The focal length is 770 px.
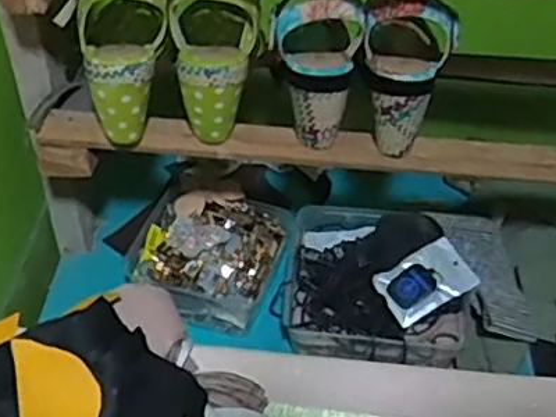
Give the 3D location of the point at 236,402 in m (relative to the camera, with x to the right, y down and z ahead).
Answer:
(-0.033, 0.158, 0.623)

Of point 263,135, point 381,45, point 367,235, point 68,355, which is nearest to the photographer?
point 68,355

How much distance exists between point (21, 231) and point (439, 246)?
18.37 inches

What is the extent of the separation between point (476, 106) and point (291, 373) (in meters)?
0.522

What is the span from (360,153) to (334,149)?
0.97 inches

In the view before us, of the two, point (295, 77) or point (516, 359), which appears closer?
point (295, 77)

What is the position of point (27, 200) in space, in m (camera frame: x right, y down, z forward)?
(-0.282, -0.008, 0.865)

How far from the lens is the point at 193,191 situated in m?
0.940

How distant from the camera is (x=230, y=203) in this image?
3.053ft

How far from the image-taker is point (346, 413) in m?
0.657

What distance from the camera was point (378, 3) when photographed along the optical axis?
67.2 cm

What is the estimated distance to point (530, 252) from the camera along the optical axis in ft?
2.996

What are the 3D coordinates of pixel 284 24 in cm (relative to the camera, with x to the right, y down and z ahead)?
(0.5, -15.9, 67.4)

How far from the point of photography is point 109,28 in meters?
0.838

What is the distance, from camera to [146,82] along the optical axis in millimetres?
682

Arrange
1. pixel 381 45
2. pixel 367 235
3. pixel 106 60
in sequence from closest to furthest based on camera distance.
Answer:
pixel 106 60, pixel 381 45, pixel 367 235

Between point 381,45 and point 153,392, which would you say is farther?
point 381,45

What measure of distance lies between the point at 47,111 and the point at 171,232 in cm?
21.4

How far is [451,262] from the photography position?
33.15 inches

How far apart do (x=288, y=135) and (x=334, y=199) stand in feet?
0.985

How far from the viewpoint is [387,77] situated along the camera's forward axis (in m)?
0.650

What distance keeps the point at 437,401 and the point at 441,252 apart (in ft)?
0.747

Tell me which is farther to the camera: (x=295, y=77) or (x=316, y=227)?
(x=316, y=227)
